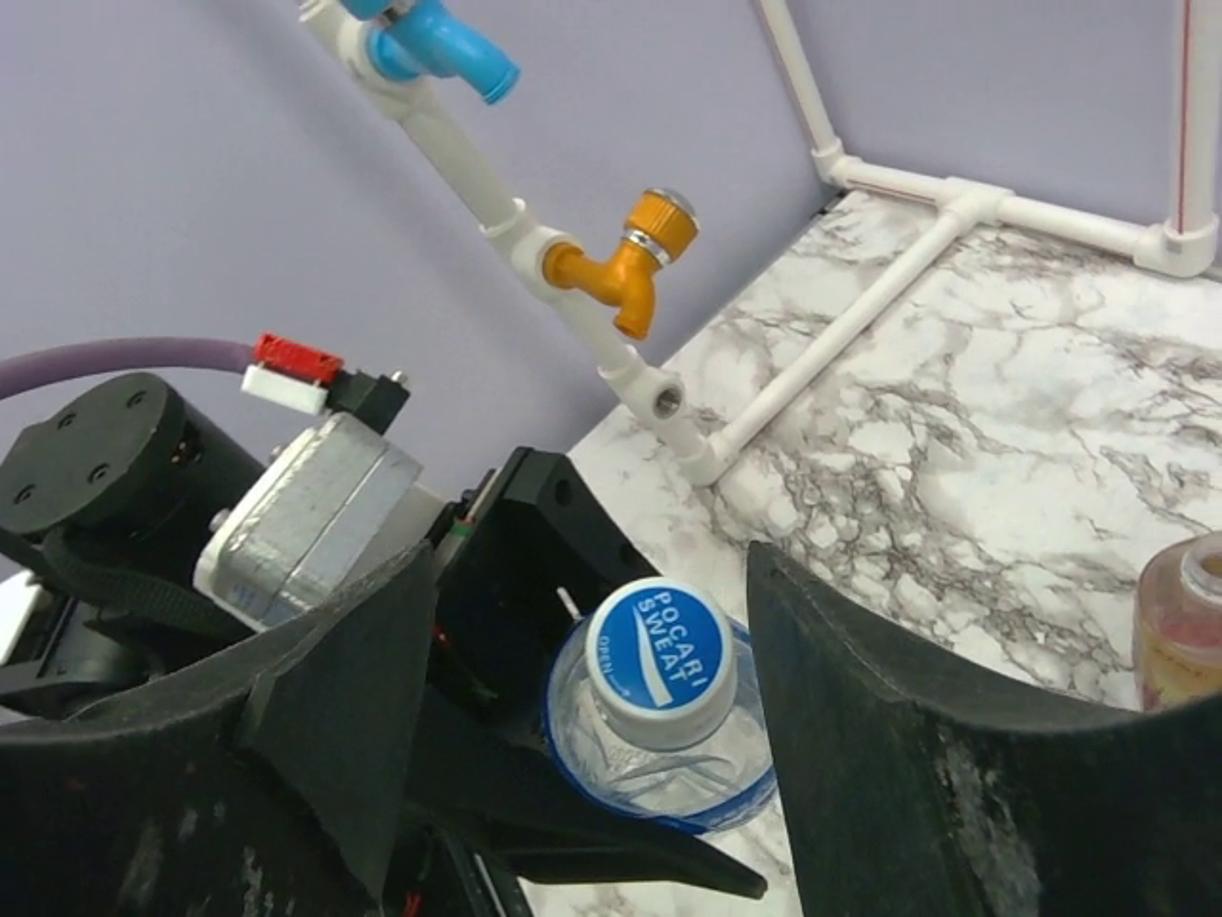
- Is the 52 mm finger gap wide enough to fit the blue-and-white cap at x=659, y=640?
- yes
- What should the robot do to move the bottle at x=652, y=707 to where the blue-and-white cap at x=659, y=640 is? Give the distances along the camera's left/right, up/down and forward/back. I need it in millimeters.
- right 2 mm / up 11 mm / forward 6 mm
